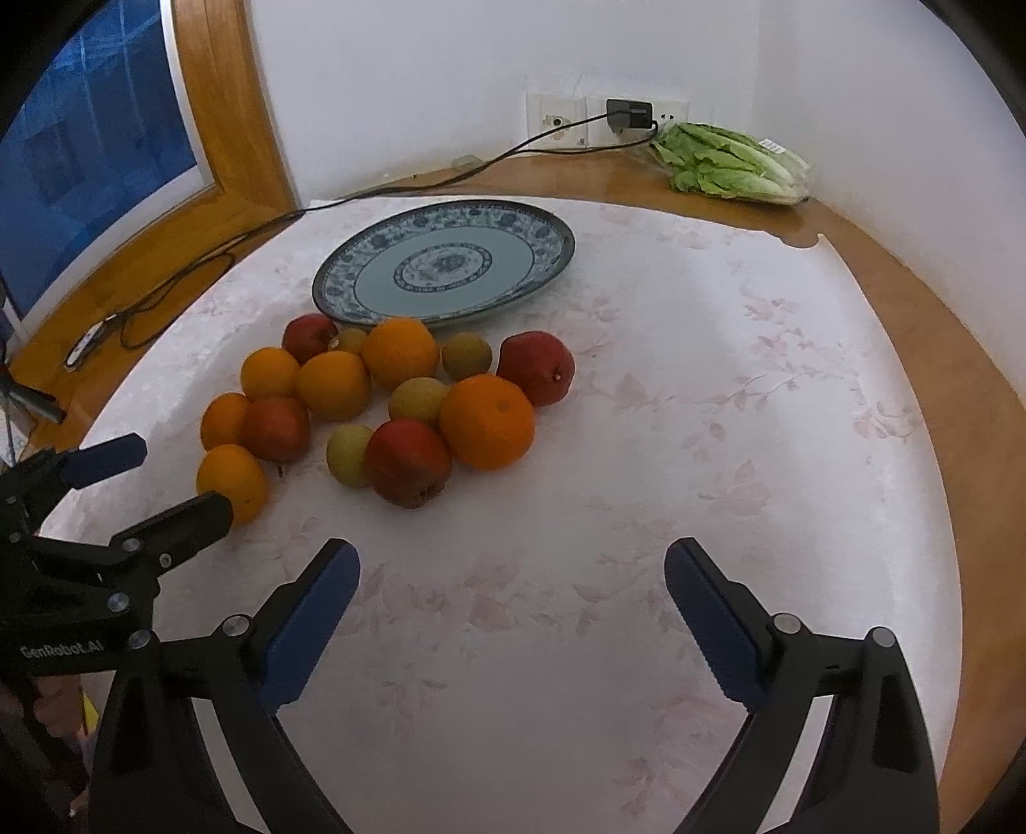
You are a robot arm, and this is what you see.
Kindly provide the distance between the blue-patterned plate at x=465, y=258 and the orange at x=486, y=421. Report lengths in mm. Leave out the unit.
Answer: 164
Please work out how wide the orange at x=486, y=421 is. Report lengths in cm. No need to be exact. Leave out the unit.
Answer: 3
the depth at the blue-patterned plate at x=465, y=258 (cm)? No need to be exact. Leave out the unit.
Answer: 25
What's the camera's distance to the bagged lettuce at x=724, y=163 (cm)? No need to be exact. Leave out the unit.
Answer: 32
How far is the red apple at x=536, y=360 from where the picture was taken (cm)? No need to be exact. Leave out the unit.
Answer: 15
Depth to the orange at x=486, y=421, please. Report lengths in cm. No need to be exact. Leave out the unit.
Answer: 14
